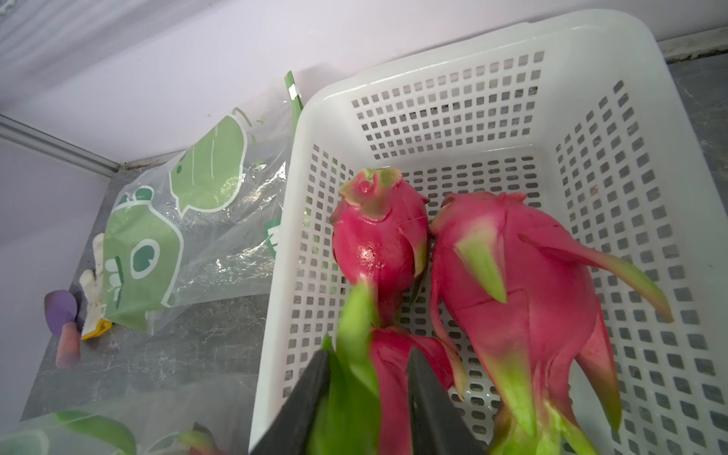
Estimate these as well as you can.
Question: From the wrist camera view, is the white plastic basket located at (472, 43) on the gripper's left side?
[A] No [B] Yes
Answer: A

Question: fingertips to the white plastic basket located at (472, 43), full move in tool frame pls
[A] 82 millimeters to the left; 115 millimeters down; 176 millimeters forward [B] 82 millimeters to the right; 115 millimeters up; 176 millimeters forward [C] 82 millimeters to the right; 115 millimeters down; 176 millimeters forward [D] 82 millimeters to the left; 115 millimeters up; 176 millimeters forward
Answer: B

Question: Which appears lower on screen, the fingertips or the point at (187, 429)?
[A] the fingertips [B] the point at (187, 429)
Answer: B

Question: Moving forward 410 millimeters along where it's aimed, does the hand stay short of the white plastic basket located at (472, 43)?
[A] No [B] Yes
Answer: A

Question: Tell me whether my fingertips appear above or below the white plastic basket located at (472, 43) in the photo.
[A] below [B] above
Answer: A

